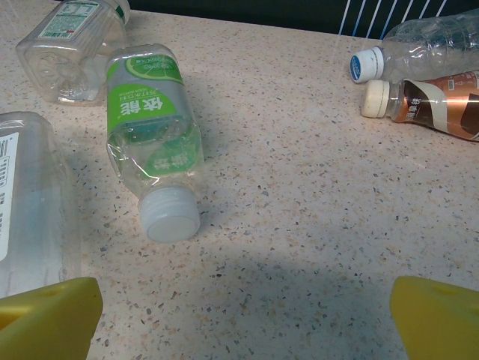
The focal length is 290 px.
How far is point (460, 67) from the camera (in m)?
0.279
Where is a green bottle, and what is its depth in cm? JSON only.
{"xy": [153, 144], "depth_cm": 17.1}
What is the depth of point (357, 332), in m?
0.158
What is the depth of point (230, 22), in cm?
39.2
